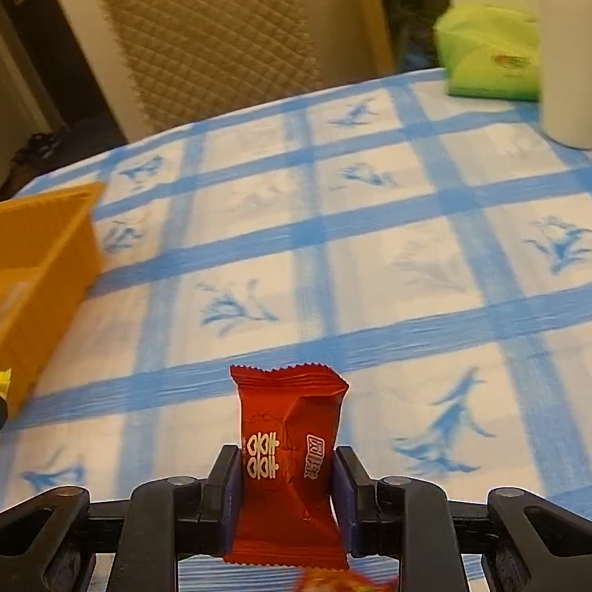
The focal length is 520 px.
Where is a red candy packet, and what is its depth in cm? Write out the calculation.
Pixel: (289, 407)
Opposite edges: (285, 564), (292, 367)
Span in the image = √((292 - 285)² + (564 - 367)²) = 197 px
Actual span ≈ 5.5 cm
Depth = focal length × actual span / span in the image = 520 × 5.5 / 197 = 14.5 cm
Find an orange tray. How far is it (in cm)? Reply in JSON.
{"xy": [29, 252], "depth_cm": 43.9}
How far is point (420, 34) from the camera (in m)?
1.048
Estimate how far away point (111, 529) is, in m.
0.087
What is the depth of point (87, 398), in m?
0.320
